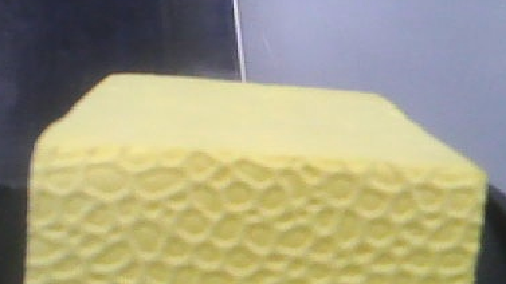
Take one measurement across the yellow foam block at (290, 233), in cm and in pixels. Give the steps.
True span ~ 5.6 cm
Edge pixels: (28, 233), (478, 233)
Apparent span = 478 - 28 = 450 px
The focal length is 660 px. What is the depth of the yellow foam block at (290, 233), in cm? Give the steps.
Distance from the camera = focal length * true span / apparent span = 660 * 5.6 / 450 = 8.2 cm
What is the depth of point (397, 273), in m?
0.09
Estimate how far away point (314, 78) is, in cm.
107.6
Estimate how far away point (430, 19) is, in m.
1.05
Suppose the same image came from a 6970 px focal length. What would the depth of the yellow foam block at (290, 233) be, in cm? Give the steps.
Distance from the camera = focal length * true span / apparent span = 6970 * 5.6 / 450 = 86.7 cm
